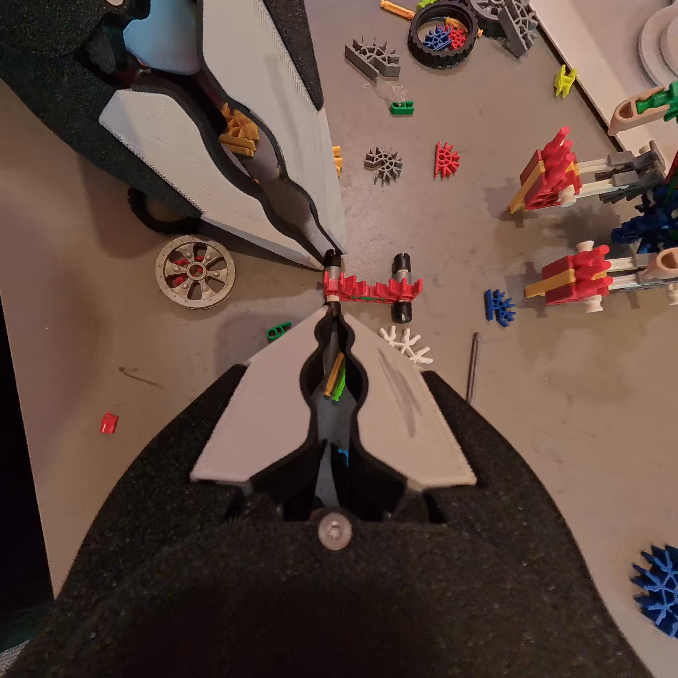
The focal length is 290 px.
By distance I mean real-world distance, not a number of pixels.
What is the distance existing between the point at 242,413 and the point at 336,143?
17.6cm

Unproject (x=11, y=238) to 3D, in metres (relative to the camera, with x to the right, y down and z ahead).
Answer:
(-0.178, -0.054, 0.159)

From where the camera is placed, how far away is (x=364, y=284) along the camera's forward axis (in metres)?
0.150

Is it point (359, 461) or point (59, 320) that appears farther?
point (59, 320)

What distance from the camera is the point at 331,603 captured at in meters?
0.042

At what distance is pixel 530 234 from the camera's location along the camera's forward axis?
17.8cm

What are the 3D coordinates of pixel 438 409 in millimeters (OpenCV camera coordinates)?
(28, 20, 81)

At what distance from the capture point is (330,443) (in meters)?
0.148

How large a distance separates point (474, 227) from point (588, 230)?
7.1cm

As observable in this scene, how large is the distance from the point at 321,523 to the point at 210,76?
13.3 centimetres

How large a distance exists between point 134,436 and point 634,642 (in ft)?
0.849

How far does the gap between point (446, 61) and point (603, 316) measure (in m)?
0.186

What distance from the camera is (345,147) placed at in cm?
18.3

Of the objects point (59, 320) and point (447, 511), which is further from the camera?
point (59, 320)

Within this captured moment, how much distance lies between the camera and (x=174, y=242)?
151 mm

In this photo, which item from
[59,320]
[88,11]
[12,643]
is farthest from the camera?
[12,643]

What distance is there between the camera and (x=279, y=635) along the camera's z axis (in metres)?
0.039

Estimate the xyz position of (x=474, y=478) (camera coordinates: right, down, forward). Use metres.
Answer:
(0.030, 0.031, 0.064)

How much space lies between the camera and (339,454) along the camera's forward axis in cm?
14.5

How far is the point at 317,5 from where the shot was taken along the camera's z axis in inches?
7.95

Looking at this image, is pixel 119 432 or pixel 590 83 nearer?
pixel 119 432

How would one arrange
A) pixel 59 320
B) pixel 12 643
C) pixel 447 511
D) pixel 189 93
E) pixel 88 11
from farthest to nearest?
pixel 12 643, pixel 59 320, pixel 189 93, pixel 88 11, pixel 447 511

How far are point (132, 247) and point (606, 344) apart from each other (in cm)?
27.0
